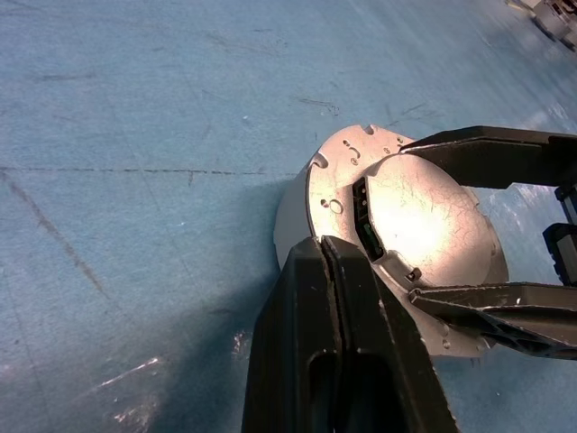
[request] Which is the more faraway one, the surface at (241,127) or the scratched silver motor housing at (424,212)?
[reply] I'd go with the surface at (241,127).
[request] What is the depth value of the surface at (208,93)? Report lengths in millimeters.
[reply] It's roughly 171 mm from the lens.
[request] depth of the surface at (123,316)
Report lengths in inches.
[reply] Somewhere near 4.1 in.
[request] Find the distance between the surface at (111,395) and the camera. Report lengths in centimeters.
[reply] I'd estimate 9.3 cm.
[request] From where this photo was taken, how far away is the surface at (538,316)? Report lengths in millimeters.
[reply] Around 100 mm.
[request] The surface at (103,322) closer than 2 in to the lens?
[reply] No
